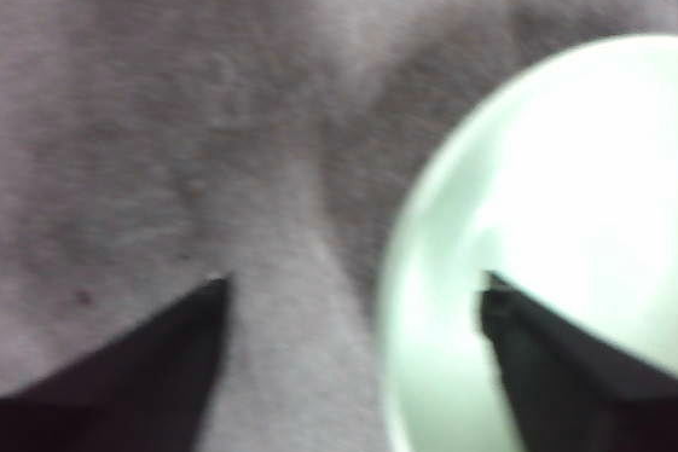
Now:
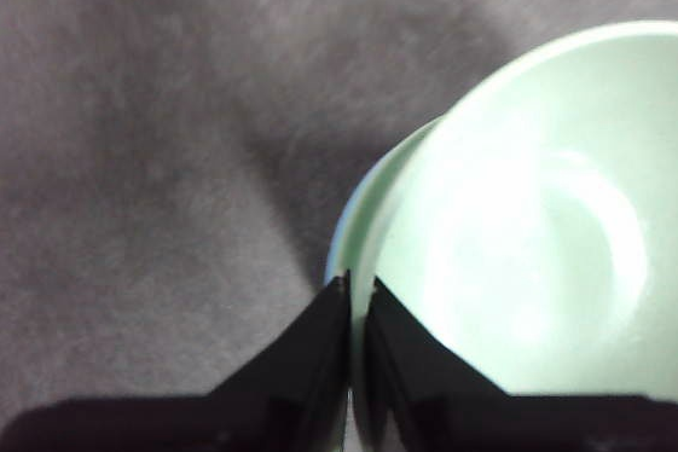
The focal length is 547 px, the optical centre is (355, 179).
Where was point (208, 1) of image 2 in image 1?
out of view
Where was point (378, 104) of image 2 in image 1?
out of view
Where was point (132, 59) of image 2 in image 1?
out of view
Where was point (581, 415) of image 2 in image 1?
on the gripper
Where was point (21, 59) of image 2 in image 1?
out of view
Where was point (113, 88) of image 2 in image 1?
out of view
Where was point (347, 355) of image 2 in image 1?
on the gripper
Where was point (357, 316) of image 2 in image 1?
on the gripper
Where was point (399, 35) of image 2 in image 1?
out of view
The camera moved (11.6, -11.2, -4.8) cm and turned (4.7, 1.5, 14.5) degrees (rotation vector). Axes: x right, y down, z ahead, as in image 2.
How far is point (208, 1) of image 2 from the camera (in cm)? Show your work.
Match in image 1: out of view, so can't triangulate
Estimated depth ≈ 26.2 cm
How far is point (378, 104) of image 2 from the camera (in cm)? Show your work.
Match in image 1: out of view, so can't triangulate
Estimated depth ≈ 27.0 cm
